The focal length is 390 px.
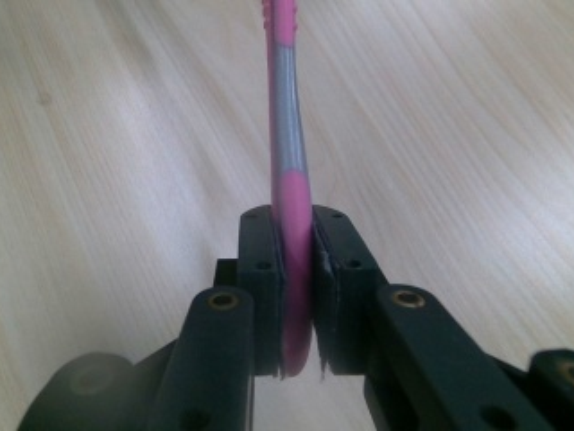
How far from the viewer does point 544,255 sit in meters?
0.211

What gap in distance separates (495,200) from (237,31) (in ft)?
0.531

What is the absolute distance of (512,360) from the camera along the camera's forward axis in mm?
183

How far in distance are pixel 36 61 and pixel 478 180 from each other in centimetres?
22.3

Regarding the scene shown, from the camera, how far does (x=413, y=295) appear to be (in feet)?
0.243

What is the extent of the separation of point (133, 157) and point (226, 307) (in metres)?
0.116

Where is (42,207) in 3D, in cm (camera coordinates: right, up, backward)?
(-9.5, 0.3, -14.3)

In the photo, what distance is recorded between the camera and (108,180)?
15.4 cm

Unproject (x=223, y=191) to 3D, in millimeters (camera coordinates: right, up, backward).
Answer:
(-28, 11, -168)

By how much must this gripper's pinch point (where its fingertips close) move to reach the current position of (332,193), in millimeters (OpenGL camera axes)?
(21, 19, -72)

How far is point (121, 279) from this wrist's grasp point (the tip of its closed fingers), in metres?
0.072

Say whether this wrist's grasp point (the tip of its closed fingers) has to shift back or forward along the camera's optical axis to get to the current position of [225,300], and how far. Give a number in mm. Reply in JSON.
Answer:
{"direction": "back", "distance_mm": 42}

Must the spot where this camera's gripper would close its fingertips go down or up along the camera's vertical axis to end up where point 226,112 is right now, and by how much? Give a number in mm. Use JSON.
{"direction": "up", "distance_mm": 57}

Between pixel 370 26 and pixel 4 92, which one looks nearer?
pixel 4 92

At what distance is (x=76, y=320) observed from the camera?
0.134m

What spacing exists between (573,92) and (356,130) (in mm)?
166

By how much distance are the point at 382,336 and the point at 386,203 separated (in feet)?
0.425

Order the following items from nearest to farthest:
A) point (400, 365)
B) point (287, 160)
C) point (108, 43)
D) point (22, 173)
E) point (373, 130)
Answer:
point (400, 365), point (287, 160), point (22, 173), point (108, 43), point (373, 130)

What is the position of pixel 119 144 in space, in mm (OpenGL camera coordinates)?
(-72, 30, -161)

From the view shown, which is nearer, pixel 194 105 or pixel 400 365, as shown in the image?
pixel 400 365

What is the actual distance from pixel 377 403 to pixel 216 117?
0.142 metres

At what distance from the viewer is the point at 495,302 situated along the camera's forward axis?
191 millimetres

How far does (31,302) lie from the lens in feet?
0.430

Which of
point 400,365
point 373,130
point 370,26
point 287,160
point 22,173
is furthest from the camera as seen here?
point 370,26

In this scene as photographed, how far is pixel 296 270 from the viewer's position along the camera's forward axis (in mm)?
89

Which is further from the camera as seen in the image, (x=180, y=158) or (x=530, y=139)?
(x=530, y=139)

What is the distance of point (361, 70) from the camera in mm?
218
